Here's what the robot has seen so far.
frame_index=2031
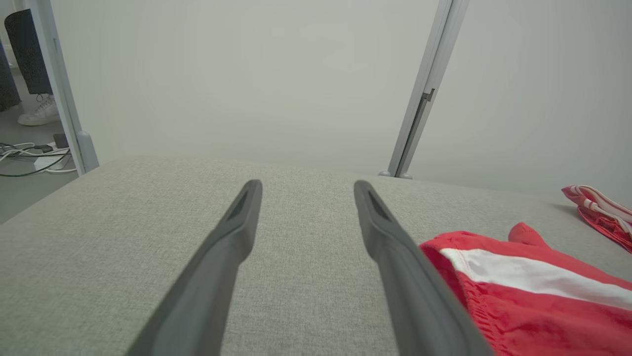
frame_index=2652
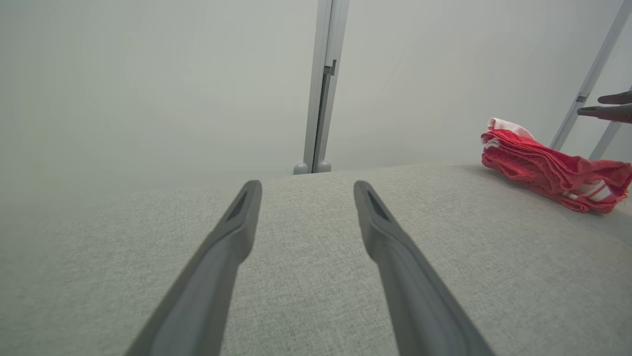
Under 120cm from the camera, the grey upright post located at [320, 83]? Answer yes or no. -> yes
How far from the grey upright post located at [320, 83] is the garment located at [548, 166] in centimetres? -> approx 44.5cm
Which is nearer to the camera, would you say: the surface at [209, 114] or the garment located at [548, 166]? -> That's the garment located at [548, 166].
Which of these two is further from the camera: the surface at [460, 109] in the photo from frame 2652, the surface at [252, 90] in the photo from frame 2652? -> The surface at [460, 109] in the photo from frame 2652 sits farther back.
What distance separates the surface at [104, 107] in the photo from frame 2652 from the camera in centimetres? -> I'd estimate 45.5cm.
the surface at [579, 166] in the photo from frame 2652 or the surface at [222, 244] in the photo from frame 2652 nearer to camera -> The surface at [222, 244] in the photo from frame 2652, it seems.
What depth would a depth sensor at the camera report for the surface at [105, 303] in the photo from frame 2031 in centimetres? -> It's 18.7cm away.
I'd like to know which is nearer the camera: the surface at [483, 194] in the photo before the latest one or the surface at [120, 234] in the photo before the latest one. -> The closer one is the surface at [120, 234] in the photo before the latest one.
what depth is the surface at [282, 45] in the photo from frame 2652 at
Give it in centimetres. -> About 50.7cm from the camera.
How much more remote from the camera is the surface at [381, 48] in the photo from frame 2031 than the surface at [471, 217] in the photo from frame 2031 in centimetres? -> The surface at [381, 48] in the photo from frame 2031 is farther by 25.5cm.
